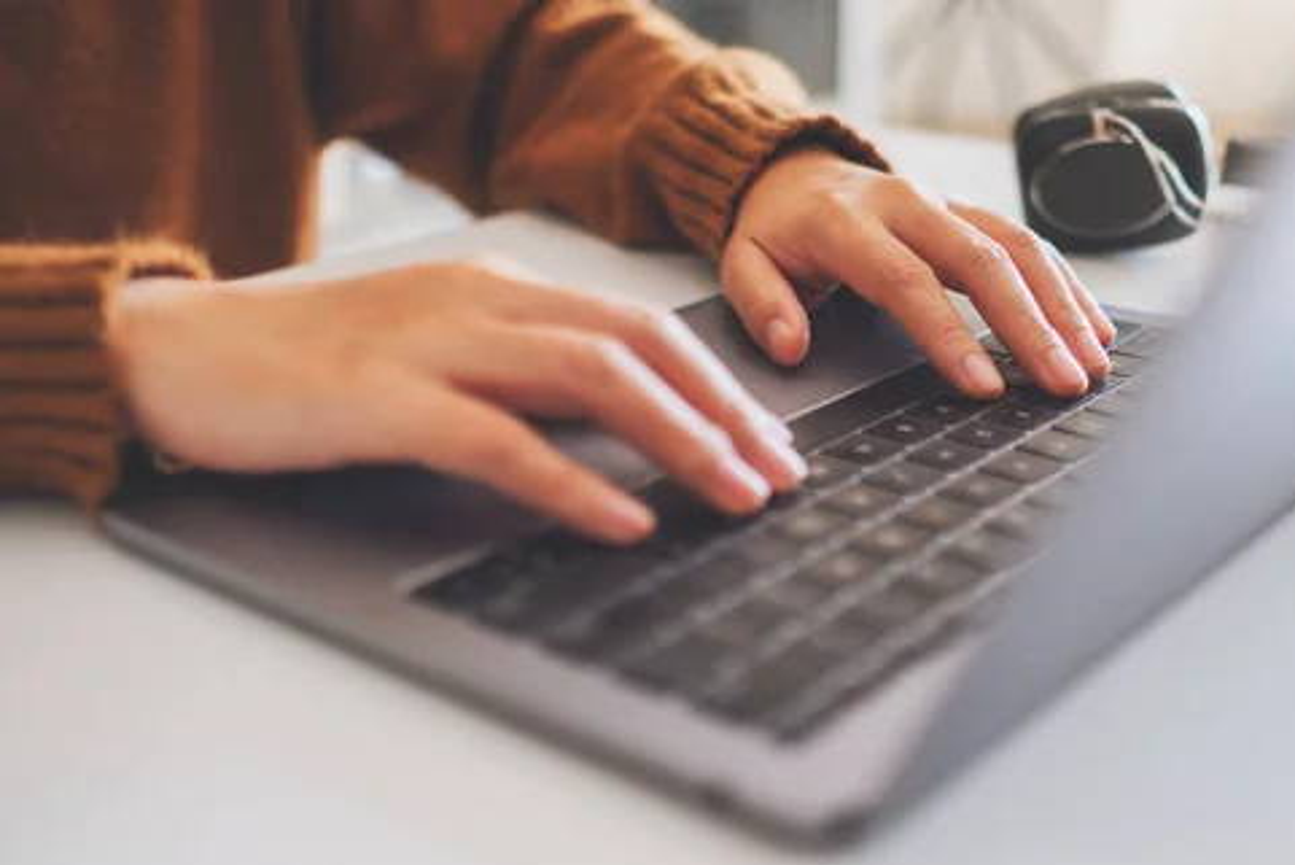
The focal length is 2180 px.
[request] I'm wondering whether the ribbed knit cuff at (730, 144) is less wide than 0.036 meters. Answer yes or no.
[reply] No
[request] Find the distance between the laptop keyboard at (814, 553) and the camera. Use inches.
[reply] 24.2 inches
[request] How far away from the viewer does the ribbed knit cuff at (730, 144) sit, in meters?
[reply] 0.939 meters
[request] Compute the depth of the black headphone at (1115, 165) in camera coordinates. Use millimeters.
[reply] 966 millimeters
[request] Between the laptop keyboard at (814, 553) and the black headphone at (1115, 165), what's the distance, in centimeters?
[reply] 40.7 centimeters
